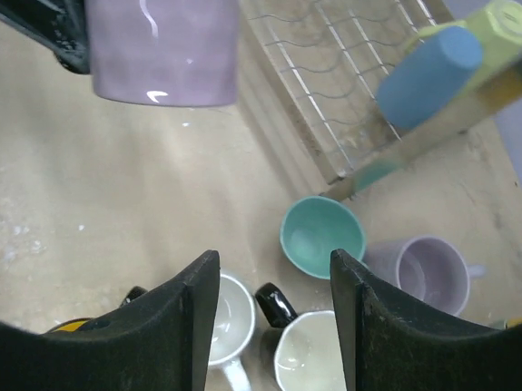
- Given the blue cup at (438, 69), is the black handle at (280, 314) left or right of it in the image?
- Left.
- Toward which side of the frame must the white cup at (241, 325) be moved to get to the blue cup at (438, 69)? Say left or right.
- Right.
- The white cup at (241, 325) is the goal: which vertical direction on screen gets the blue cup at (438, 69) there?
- Down.
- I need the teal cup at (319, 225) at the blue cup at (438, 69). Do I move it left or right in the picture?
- Right.
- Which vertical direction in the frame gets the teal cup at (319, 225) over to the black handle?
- Down.
